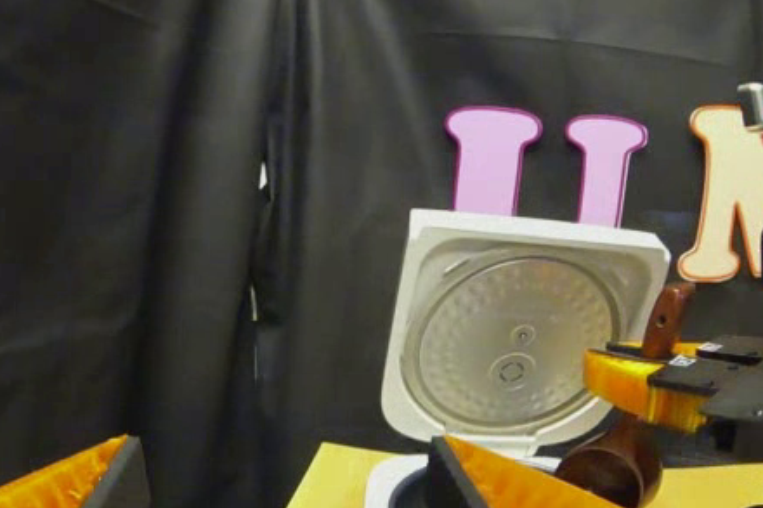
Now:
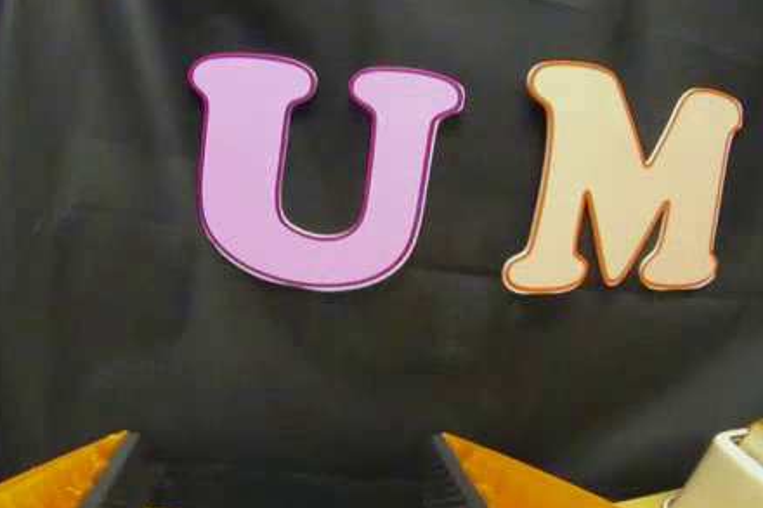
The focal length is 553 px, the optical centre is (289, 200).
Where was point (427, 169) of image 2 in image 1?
[623, 189]
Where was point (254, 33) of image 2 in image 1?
[492, 90]
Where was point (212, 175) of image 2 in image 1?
[464, 198]
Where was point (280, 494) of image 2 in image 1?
hidden
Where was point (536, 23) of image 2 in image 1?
[694, 77]
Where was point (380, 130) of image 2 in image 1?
[589, 162]
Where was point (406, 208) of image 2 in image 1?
[609, 219]
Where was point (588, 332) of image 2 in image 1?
[744, 316]
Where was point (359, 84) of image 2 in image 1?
[572, 128]
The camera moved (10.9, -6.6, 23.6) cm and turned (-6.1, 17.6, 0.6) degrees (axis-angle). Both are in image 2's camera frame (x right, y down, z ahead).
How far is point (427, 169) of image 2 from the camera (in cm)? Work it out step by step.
In image 1: (623, 189)
Lens distortion: too large to triangulate
Estimated depth: about 56.6 cm
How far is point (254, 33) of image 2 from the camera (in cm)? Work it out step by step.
In image 1: (492, 90)
Lens distortion: too large to triangulate
Estimated depth: about 58.9 cm
